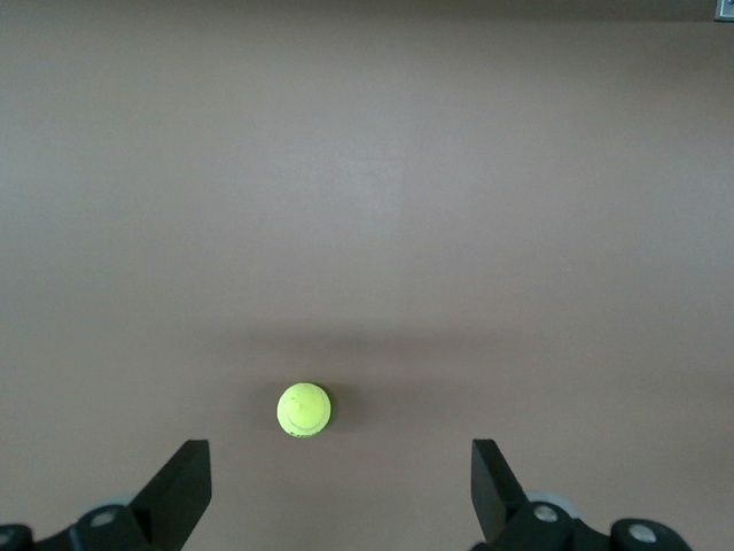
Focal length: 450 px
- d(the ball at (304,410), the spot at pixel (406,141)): 35.3 centimeters
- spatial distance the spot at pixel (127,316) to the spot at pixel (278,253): 21.4 centimeters
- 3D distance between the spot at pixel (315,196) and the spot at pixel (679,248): 47.5 centimeters
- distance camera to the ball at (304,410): 53.1 centimeters
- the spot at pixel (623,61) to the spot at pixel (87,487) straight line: 89.2 centimeters
